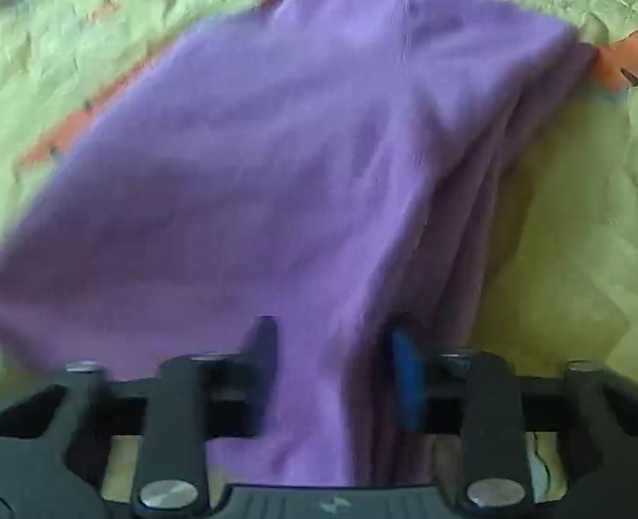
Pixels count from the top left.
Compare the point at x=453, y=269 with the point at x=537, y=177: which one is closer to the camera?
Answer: point at x=453, y=269
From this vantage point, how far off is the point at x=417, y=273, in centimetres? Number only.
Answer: 15.7
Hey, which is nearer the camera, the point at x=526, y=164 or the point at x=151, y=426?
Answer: point at x=151, y=426
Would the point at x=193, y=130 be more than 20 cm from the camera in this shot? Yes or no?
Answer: Yes
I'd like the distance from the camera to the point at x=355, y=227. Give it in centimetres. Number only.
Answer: 20.0
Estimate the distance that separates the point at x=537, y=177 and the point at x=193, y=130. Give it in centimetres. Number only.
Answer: 16.1
